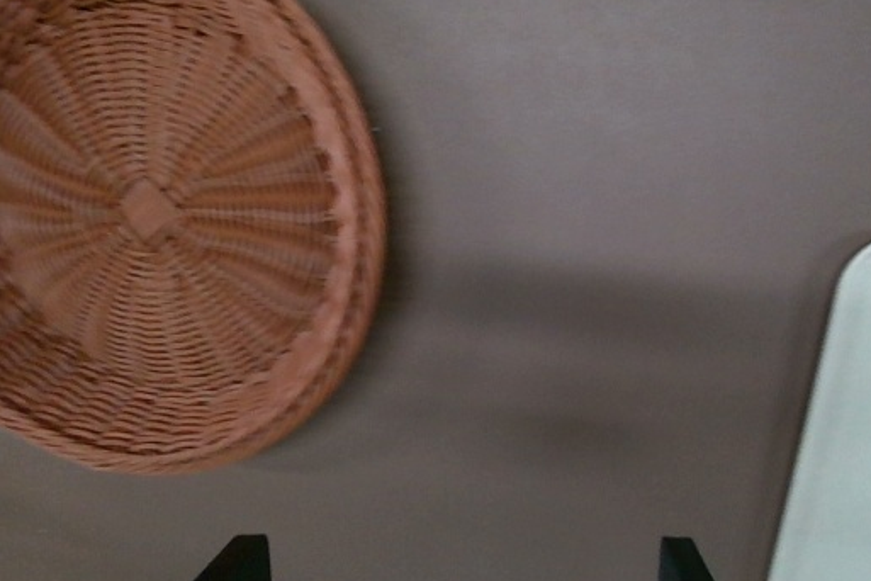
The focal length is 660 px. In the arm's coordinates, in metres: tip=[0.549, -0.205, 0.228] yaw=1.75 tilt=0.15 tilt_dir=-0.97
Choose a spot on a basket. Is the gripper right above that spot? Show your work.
Basket: pixel (141, 206)
Going straight down, the gripper lands at: (547, 337)
Error right in the image ≈ -0.233 m
Error up in the image ≈ 0.077 m
Image right, in the arm's axes = (cos(yaw), sin(yaw)) = (cos(1.75), sin(1.75)) = (-0.178, 0.984)
Image up, in the arm's axes = (-sin(yaw), cos(yaw)) = (-0.984, -0.178)
Move = error right * image right + error up * image up = -0.233 * (-0.178, 0.984) + 0.077 * (-0.984, -0.178) = (-0.034, -0.243) m
Goal = tip + move = (0.549, -0.205) + (-0.034, -0.243) = (0.515, -0.448) m
Length of the move = sqrt((-0.034)^2 + (-0.243)^2) = 0.245 m
Lined up (within 0.02 m)? 0.245 >= 0.02, so no
